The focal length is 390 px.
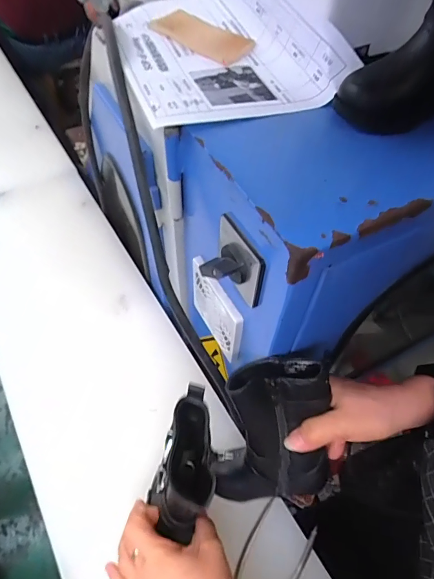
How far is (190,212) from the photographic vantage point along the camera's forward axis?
0.431 metres

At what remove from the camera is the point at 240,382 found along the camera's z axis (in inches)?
14.11

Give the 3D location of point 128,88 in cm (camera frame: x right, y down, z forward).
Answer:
(-8.7, -19.9, 38.4)

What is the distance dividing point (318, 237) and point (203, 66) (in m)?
0.218

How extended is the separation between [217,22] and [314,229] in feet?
0.940

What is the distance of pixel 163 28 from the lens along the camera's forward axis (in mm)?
444

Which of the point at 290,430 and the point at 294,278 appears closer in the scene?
the point at 294,278

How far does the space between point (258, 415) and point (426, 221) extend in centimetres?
22.4

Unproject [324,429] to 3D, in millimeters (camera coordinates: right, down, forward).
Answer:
(99, 129, 357)

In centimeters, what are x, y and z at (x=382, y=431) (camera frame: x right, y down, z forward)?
(14.7, 12.6, 34.4)

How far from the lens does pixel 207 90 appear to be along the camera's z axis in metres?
0.366

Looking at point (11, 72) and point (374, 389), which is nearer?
point (374, 389)

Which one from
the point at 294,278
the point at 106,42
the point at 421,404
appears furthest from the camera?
the point at 106,42

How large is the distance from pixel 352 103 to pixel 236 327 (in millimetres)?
226

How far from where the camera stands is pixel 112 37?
411 millimetres

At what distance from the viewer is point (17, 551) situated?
0.458m

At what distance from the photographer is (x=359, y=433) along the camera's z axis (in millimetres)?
349

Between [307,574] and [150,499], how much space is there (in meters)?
0.183

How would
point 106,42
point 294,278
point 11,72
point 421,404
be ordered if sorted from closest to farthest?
point 294,278 → point 421,404 → point 106,42 → point 11,72

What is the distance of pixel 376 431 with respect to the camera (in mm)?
344

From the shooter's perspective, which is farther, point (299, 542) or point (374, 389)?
point (299, 542)

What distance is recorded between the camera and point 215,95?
1.177 feet

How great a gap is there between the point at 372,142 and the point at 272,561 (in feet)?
1.419
